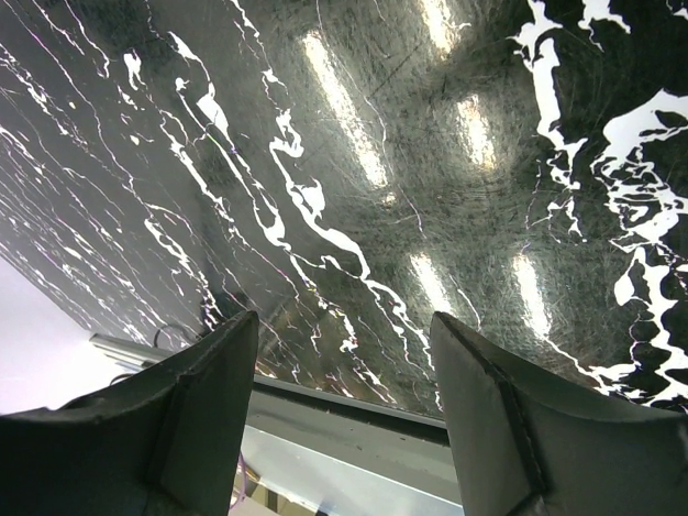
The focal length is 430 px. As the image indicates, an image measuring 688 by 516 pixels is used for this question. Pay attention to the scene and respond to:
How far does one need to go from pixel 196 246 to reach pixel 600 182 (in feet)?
0.859

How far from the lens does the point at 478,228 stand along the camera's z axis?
17.5 cm

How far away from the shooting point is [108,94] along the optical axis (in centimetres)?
23.8

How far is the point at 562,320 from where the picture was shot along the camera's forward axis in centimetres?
18.7

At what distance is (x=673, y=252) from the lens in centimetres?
14.1

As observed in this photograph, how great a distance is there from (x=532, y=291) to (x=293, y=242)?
130 mm

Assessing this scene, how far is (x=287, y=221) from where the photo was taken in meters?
0.238

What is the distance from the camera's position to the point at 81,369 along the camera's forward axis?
825mm

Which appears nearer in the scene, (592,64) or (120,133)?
(592,64)

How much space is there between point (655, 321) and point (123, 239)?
381 mm

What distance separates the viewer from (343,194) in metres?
0.201

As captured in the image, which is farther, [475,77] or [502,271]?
[502,271]

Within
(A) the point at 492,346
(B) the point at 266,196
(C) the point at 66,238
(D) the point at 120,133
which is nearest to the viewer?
(A) the point at 492,346

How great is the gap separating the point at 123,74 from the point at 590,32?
8.25 inches

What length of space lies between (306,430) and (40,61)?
1.398ft

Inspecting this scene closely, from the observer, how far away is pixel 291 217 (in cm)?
23.3

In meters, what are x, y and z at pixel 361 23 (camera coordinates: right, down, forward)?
(0.006, -0.077, 0.141)

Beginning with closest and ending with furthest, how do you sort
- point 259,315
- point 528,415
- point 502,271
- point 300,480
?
1. point 528,415
2. point 502,271
3. point 259,315
4. point 300,480

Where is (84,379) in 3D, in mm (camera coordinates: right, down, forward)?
(-504, 235, 829)

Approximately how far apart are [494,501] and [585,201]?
104 millimetres

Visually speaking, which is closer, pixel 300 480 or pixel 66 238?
pixel 66 238

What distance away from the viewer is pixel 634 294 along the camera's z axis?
0.160m

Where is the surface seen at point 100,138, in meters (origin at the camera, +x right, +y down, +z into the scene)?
(-0.155, -0.076, 0.274)
